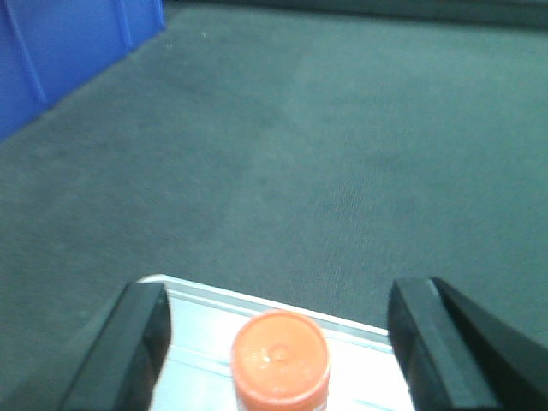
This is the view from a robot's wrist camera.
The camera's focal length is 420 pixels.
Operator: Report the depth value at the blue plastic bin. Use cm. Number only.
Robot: 50.5
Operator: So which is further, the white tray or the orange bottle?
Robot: white tray
